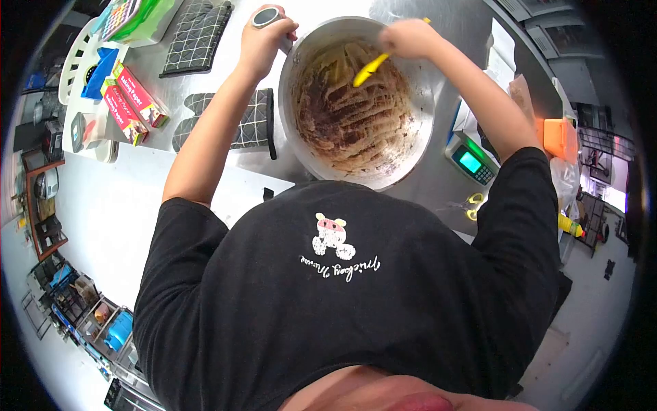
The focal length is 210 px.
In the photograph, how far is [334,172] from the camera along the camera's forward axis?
1.338 feet

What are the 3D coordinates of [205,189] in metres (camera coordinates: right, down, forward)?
(-0.170, -0.030, 0.274)

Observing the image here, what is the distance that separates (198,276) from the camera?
157mm

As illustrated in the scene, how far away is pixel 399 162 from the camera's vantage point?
467 mm

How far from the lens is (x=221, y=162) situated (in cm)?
27.8

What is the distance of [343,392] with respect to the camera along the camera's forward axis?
100 millimetres

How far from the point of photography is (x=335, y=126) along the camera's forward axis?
43.8 cm

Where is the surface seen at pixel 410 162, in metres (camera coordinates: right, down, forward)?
(0.210, -0.112, 0.460)

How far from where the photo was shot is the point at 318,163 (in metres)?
0.384

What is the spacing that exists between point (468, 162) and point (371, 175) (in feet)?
1.099

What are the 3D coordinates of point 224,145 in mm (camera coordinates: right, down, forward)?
(-134, -89, 257)

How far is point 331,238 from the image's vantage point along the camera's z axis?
20.6 centimetres

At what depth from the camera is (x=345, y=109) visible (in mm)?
433
